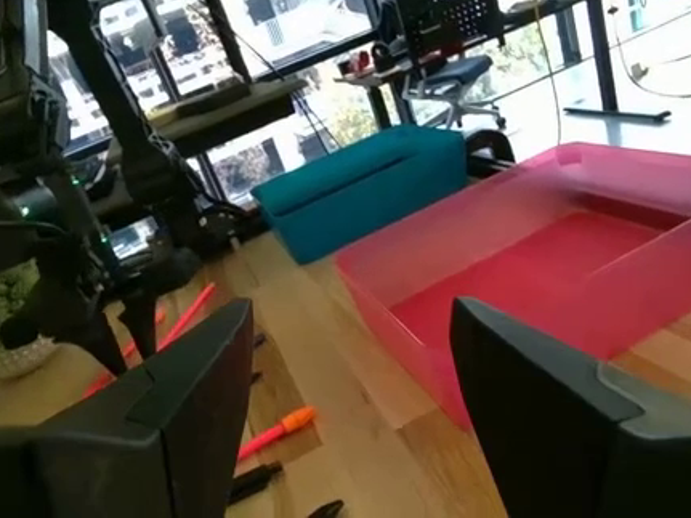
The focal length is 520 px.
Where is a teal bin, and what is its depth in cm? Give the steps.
Position in the image: (387, 175)
Edges: (275, 228), (462, 137)
Apparent span = √((462 − 275)² + (228 − 137)²) = 208 px
Physical span ≈ 25.4 cm
Distance from the camera = focal length × physical span / apparent span = 520 × 25.4 / 208 = 63.5 cm
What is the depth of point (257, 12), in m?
3.26
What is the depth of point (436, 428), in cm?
32.1
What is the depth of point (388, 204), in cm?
63.0
